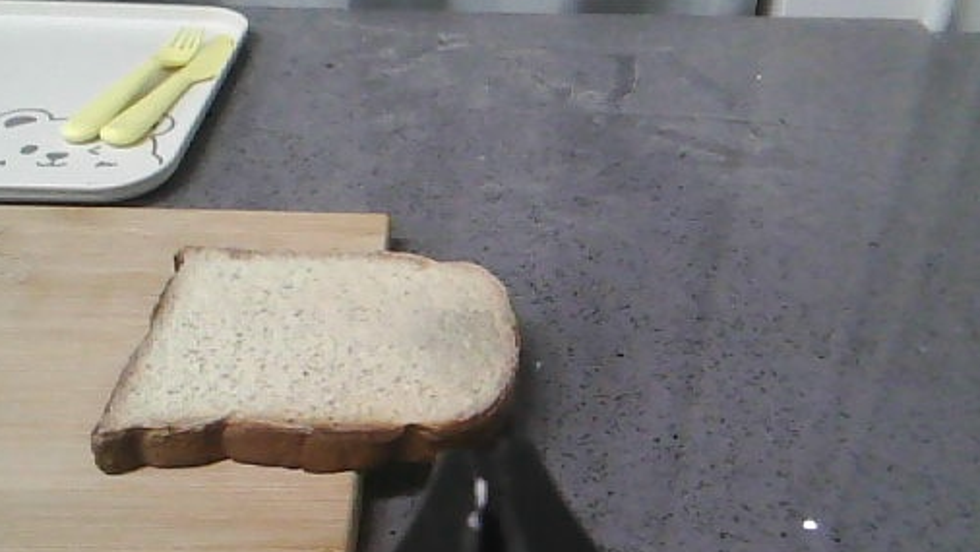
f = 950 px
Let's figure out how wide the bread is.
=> around 13.5 cm
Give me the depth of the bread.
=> around 33.6 cm
